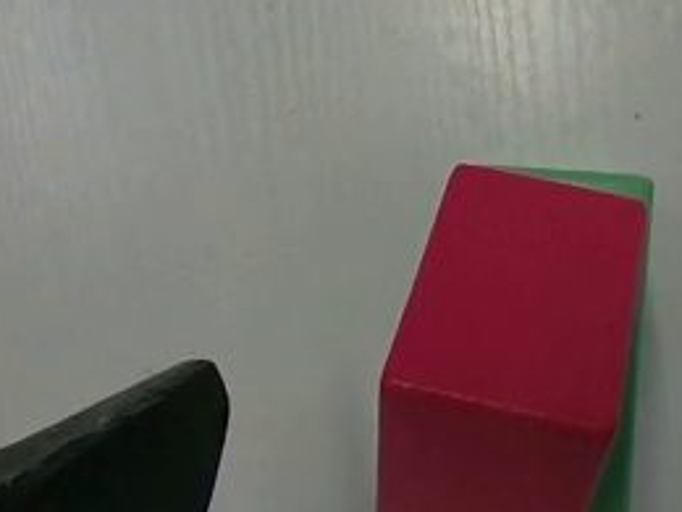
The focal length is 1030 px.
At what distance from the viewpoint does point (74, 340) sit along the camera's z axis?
0.815 feet

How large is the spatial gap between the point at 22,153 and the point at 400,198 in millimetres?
85

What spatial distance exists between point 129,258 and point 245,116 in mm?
41

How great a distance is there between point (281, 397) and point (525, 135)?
0.080 meters

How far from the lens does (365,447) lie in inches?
9.25

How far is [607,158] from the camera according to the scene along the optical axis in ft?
0.720

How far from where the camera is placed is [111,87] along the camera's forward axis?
243 mm

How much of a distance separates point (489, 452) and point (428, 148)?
10.7 centimetres

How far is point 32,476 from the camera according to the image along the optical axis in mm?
107

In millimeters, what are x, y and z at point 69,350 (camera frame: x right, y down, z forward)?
(-59, 21, 249)

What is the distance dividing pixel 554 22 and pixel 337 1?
0.048 meters

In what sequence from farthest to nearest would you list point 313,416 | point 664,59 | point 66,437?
1. point 313,416
2. point 664,59
3. point 66,437

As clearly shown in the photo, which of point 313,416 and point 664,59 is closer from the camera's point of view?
point 664,59

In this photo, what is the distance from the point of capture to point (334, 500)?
237 mm

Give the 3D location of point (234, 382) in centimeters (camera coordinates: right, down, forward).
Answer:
(-2.3, 2.8, 24.1)

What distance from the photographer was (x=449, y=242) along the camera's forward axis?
0.467 ft

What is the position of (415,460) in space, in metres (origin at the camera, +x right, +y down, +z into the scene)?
(0.010, 0.028, 0.140)

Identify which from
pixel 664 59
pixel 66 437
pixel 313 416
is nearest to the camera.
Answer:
pixel 66 437

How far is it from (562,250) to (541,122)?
0.087 metres

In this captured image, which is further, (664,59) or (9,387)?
(9,387)

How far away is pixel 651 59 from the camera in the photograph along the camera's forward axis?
0.216m

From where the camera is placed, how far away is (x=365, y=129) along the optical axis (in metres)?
0.231
